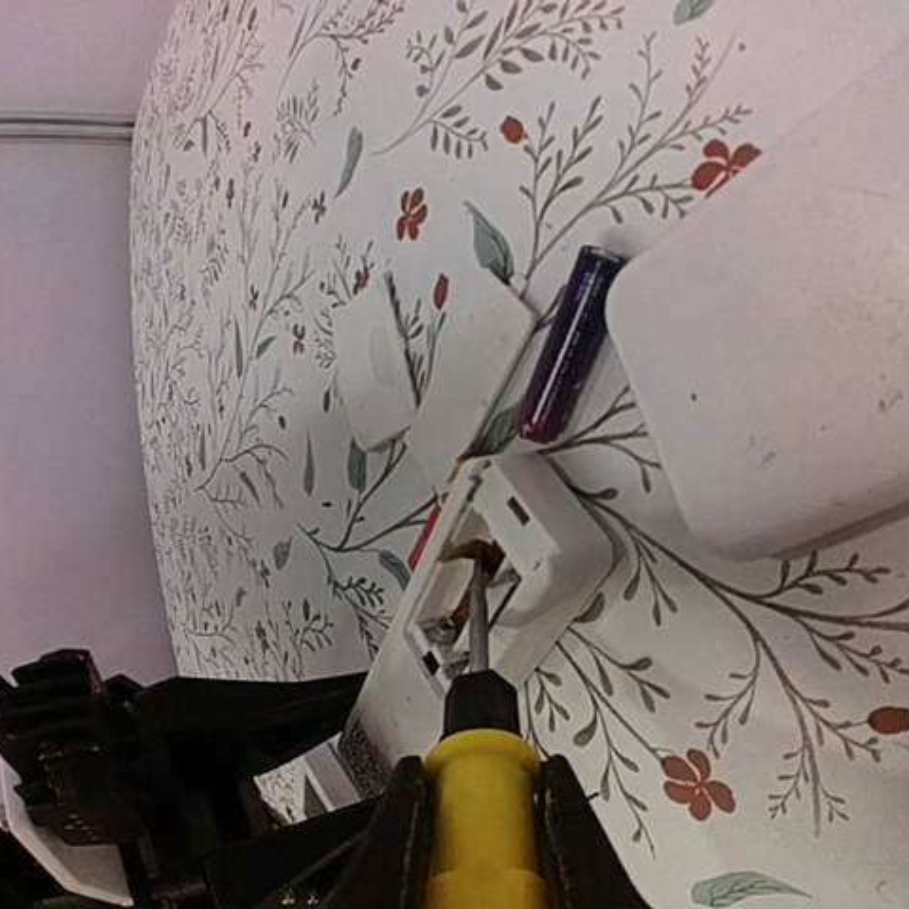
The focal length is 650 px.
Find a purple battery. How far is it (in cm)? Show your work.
Location: (576, 336)
Edge pixels: (536, 440), (607, 252)
Size in the image = sqrt((607 - 536)^2 + (440 - 252)^2) = 201 px
True size ≈ 4.2 cm
Depth = focal length * true size / size in the image = 650 * 4.2 / 201 = 13.6 cm
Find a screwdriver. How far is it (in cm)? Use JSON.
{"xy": [483, 767], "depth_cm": 8.3}
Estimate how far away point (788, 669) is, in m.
0.10
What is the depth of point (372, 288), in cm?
19.7
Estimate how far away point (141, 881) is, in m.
0.14
